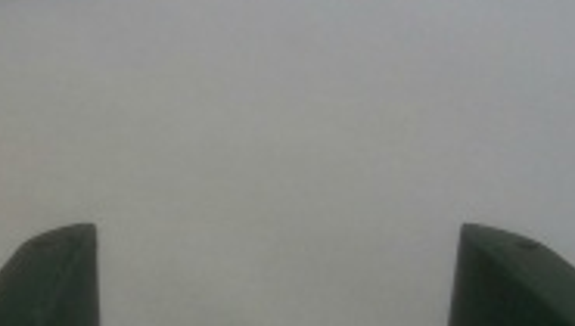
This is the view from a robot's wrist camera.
<question>How far from the camera would you say the surface at column 542, row 178 is? (Unit: millimetres)</question>
<answer>195</answer>
<question>Find the distance between the surface at column 271, row 234 and the surface at column 281, row 259. (Unit: millimetres)</question>
<answer>8</answer>
<question>What's the straight distance from the surface at column 296, row 237 over to the surface at column 48, row 20? (Unit: millimetres)</question>
<answer>129</answer>
<question>Estimate the distance that separates the surface at column 542, row 178 and the surface at column 508, row 45. (Unit: millimetres)</question>
<answer>61</answer>
<question>In this image, is the surface at column 184, row 119 over 280 millimeters away from the camera?</question>
<answer>Nope.</answer>
<question>For this image, is the camera closer to the surface at column 48, row 20 or not, when compared with the surface at column 281, row 259?</question>
<answer>Nope.</answer>
